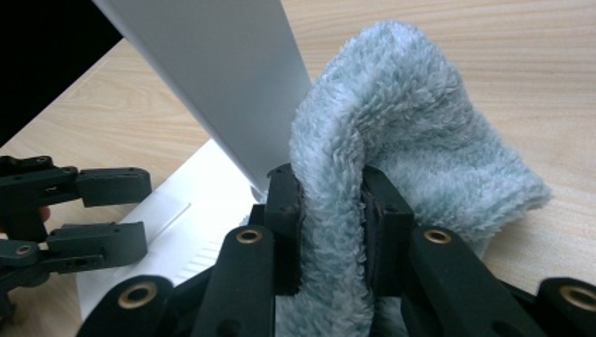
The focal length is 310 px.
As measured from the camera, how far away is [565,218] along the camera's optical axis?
0.12 metres

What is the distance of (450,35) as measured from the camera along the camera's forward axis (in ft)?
0.66

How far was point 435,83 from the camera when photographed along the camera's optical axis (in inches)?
3.36

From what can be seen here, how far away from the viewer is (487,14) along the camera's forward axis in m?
0.20

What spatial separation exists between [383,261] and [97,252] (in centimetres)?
13.8

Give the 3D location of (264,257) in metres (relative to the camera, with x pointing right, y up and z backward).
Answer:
(-0.007, -0.018, -0.064)

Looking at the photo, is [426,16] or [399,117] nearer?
[399,117]

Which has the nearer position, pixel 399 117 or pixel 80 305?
pixel 399 117

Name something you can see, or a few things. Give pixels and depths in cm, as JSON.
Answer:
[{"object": "green cloth", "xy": [413, 132], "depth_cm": 9.4}]

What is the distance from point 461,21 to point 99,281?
0.28 m

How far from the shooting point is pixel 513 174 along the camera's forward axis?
90mm

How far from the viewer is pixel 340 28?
10.07 inches

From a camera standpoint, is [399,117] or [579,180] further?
[579,180]

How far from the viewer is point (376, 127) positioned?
0.09m

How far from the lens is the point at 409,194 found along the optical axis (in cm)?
9.5

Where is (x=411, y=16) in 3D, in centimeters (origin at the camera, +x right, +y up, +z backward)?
(8.7, 11.7, -23.1)

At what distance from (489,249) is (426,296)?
7.2cm
